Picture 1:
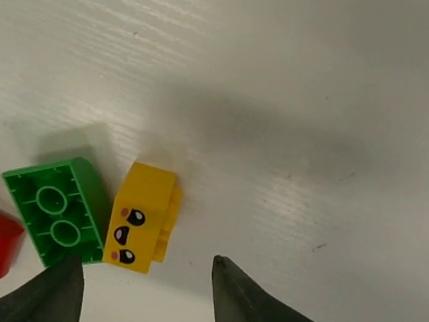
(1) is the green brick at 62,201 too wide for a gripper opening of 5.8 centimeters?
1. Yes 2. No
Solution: 2
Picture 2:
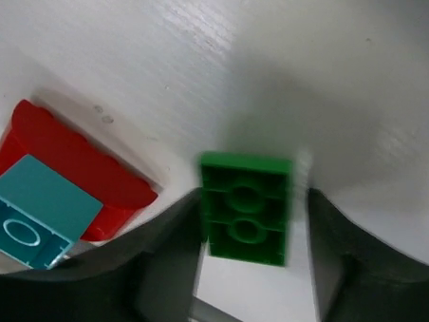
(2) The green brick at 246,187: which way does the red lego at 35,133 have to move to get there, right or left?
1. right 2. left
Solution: 1
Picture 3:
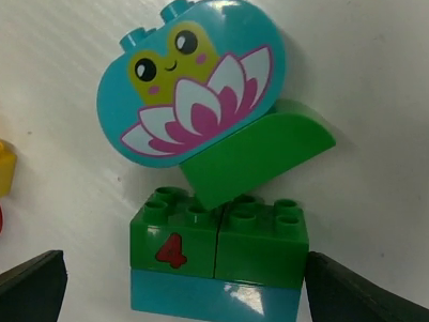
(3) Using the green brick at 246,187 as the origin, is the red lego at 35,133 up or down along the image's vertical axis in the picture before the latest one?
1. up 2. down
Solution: 1
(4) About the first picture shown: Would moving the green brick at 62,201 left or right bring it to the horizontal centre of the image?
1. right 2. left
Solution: 1
